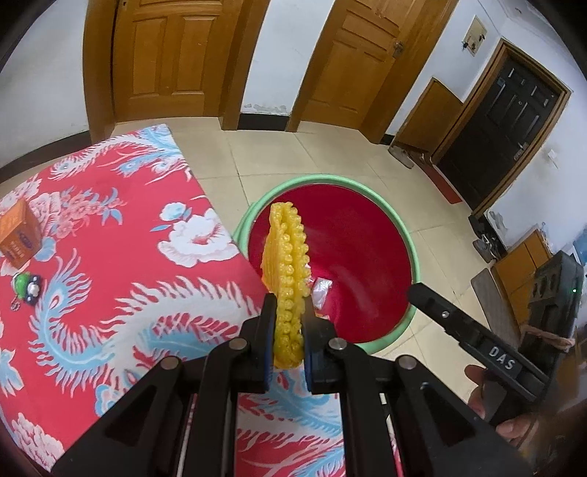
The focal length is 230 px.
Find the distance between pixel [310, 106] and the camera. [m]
1.555

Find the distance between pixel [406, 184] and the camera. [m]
1.585

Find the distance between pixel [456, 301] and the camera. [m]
1.027

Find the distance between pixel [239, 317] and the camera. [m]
0.158

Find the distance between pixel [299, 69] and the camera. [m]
1.085

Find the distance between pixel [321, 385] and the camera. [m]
0.062

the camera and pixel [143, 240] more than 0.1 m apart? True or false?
true

